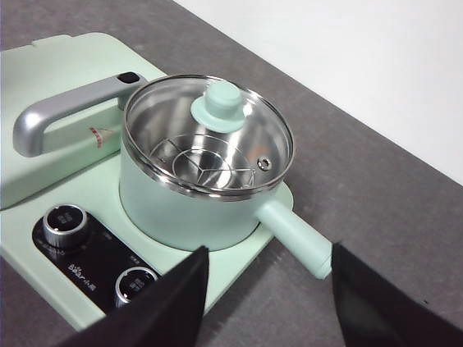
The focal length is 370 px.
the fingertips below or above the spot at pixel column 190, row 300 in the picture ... Above.
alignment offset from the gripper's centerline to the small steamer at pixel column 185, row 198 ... 6.7 centimeters left; 5.7 centimeters down.
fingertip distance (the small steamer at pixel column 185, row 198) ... 18.5 centimeters.
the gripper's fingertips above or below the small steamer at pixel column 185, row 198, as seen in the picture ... Below.
